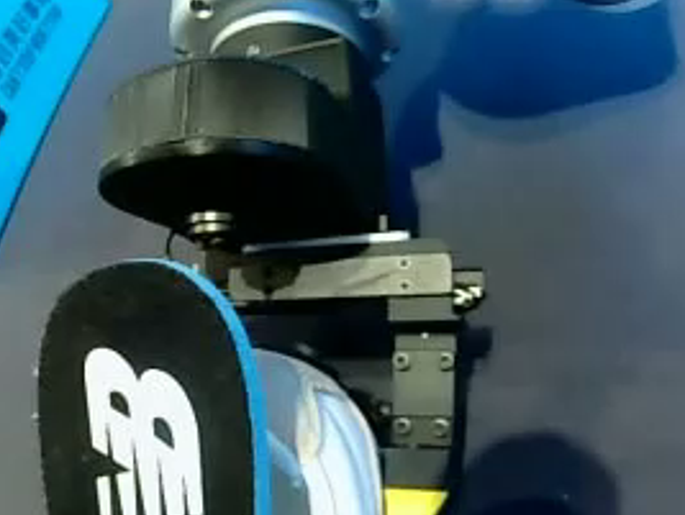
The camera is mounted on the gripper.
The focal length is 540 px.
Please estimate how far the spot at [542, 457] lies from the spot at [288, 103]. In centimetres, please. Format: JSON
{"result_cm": 16.2}

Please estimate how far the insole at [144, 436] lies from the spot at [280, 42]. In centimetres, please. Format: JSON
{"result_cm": 13.9}

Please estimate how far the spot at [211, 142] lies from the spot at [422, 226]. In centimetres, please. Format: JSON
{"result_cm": 16.3}

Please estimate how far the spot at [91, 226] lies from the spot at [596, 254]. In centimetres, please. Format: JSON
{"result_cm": 31.0}

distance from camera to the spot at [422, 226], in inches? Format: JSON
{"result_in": 10.6}

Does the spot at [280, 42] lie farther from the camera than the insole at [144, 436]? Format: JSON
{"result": true}

